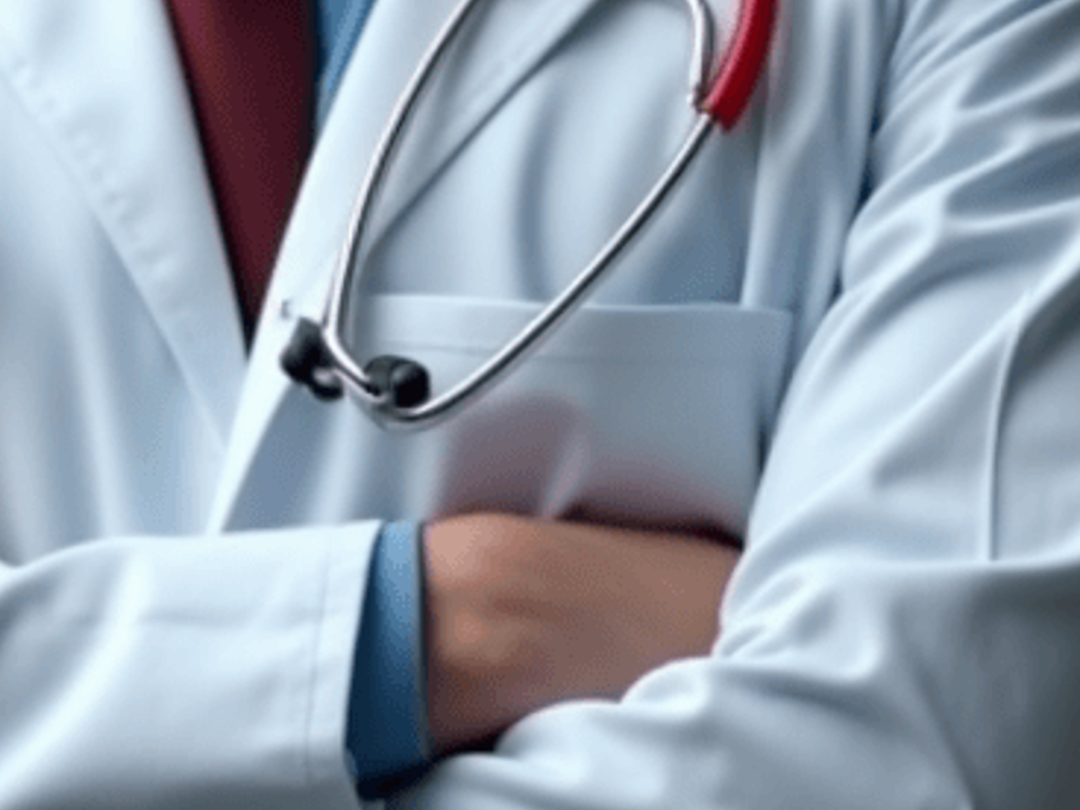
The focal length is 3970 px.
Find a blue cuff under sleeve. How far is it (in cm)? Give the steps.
Location: (388, 667)
Opposite edges: (380, 793), (397, 523)
Span in pixels = sqrt((397 - 380)^2 + (793 - 523)^2) = 271 px
Real span: about 6.8 cm
Depth = focal length * real span / span in pixels = 3970 * 6.8 / 271 = 99.6 cm
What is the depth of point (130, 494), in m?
1.07
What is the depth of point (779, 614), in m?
0.99
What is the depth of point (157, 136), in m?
1.09
